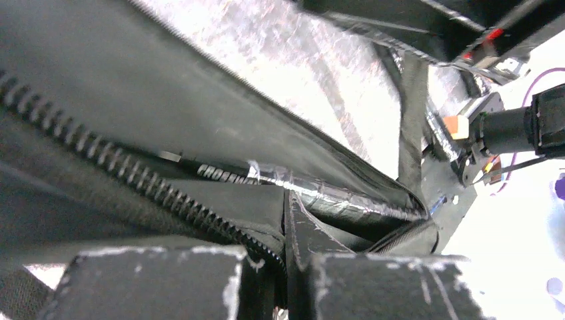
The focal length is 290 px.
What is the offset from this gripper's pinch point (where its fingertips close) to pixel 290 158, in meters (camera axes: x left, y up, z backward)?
(-0.004, 0.020, -0.060)

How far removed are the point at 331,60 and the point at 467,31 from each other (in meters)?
0.162

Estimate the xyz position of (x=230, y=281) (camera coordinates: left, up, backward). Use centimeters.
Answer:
(0.6, -1.3, -3.2)

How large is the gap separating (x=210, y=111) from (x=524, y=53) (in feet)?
0.562

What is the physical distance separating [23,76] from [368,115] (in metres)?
0.271

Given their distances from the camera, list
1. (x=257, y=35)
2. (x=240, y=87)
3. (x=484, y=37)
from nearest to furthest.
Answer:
1. (x=484, y=37)
2. (x=240, y=87)
3. (x=257, y=35)

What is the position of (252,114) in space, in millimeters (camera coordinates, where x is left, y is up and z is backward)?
(25, 34, -210)

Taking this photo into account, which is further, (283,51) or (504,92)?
(504,92)

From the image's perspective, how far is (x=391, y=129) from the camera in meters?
0.325

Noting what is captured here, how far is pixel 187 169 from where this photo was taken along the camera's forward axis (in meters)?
0.171

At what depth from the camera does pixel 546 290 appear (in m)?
0.547

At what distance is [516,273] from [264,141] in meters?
0.527

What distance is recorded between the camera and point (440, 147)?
0.359 meters

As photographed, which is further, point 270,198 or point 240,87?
point 240,87

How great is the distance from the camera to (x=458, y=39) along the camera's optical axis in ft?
0.435

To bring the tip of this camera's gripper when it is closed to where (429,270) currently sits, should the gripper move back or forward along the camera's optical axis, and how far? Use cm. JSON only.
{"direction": "back", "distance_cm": 11.7}

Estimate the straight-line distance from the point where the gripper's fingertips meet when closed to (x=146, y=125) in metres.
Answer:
0.094

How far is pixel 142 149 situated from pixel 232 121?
0.199 feet

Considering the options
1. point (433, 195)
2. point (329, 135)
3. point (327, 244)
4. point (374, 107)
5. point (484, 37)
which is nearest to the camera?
point (327, 244)

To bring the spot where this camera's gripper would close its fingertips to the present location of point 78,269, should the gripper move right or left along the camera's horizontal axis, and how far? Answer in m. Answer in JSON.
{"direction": "left", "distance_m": 0.022}

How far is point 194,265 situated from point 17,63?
0.586 ft

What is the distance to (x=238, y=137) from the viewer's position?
0.198 meters

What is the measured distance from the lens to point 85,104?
158 mm

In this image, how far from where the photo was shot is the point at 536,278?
524mm

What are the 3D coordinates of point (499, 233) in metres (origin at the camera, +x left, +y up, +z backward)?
(-0.338, -0.115, -0.454)

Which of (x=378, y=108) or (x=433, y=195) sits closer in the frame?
(x=378, y=108)

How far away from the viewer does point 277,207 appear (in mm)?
118
